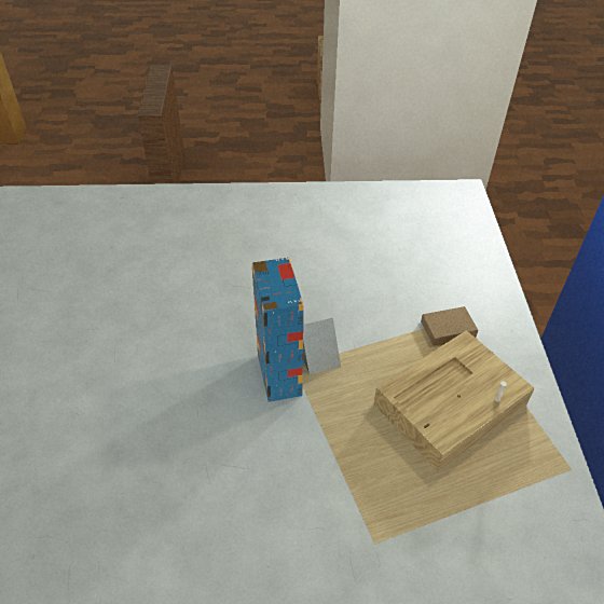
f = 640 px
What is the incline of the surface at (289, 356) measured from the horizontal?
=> Around 90 deg
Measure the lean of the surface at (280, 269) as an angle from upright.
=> Around 90 deg
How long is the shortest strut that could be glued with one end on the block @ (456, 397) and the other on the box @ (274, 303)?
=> Around 120 mm
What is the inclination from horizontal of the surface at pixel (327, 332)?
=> Around 54 deg
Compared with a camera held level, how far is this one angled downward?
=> Around 47 deg
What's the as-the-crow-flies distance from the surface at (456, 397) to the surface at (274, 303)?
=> Around 343 mm
